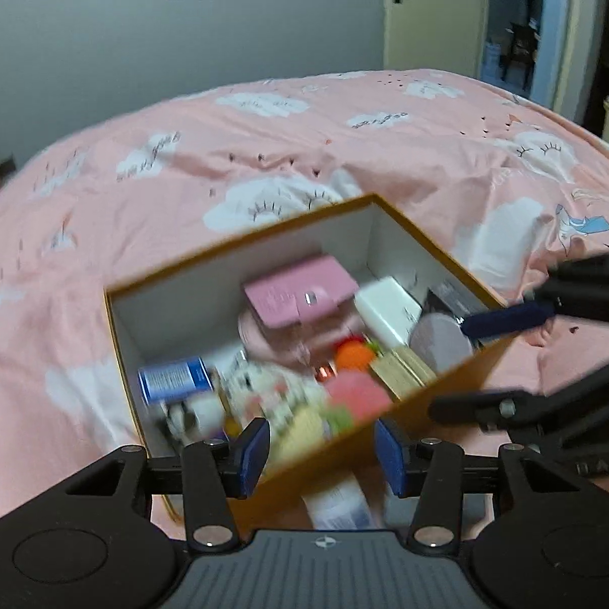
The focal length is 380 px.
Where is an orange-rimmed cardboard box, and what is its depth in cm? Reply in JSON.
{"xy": [234, 242], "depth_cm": 33.2}
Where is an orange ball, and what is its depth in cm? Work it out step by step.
Pixel: (353, 353)
Opposite edges: (334, 355), (376, 355)
Span in the image = 376 - 334 = 42 px
Actual span ~ 4.0 cm
Distance from the camera = focal length * actual span / span in the image = 380 * 4.0 / 42 = 36.2 cm
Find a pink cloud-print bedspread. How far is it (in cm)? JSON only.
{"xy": [272, 141], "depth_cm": 66.3}
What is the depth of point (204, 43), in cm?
142.1
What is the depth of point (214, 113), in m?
0.74
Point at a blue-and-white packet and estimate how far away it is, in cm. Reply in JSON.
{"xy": [174, 378], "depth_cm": 29.8}
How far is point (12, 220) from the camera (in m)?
0.58
